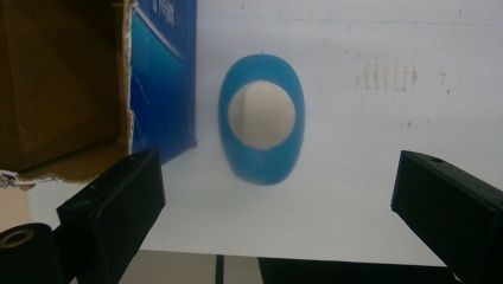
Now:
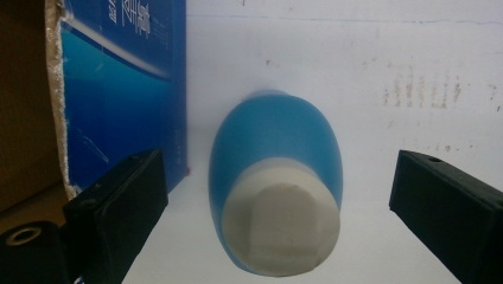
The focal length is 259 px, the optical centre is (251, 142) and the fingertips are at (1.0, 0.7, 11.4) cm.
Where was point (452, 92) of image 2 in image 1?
[410, 78]
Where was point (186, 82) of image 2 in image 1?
[196, 70]
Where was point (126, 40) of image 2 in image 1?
[161, 26]
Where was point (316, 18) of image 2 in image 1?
[299, 18]
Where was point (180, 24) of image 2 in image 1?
[192, 21]
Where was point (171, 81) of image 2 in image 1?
[185, 63]
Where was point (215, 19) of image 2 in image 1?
[219, 19]
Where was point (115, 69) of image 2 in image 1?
[154, 44]
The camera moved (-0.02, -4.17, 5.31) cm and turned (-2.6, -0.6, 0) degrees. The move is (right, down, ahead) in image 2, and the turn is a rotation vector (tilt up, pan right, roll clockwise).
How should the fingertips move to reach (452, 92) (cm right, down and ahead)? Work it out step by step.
In image 1: (410, 78)
Lens distortion: small
Corrected for the turn = (410, 78) rotated by (2.6, 0.6, 0) degrees = (416, 65)
Shift in x = 416 - 452 = -36 px
Pixels from centre = 416 - 251 = 165 px
Depth = (focal length * move right - pixels from centre * move ahead) / shift = (259 * (-0.02) - 165 * 5.31) / (-36) = (-5.18 - 876.15) / (-36) = -881.33 / (-36) = 24.5 cm
Right of the camera ~ 19.3 cm
Down from the camera ~ -4.8 cm
Offset = (right, down, depth) - fingertips = (19.3, -4.8, 24.5) - (1.0, 0.7, 11.4) = (18.3, -5.5, 13.1) cm
Is that point where the fingertips would close? no
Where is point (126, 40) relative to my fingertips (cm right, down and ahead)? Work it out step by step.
In image 1: (161, 26)
Lens distortion: small
Corrected for the turn = (161, 26) rotated by (2.6, 0.6, 0) degrees = (162, 12)
Shift in x = 162 - 126 = 36 px
Pixels from centre = 162 - 251 = -89 px
Depth = (focal length * move right - pixels from centre * move ahead) / shift = (259 * (-0.02) - (-89) * 5.31) / 36 = (-5.18 - (-472.59)) / 36 = 467.41 / 36 = 13.0 cm
Right of the camera = (x - centre x) * depth / focal length = (126 - 251) * 13.0 / 259 = -6.3 cm
Down from the camera = (y - centre y) * depth / focal length = (40 - 142) * 13.0 / 259 = -5.1 cm
Offset = (right, down, depth) - fingertips = (-6.3, -5.1, 13.0) - (1.0, 0.7, 11.4) = (-7.3, -5.8, 1.6) cm
Is that point where the fingertips would close? no
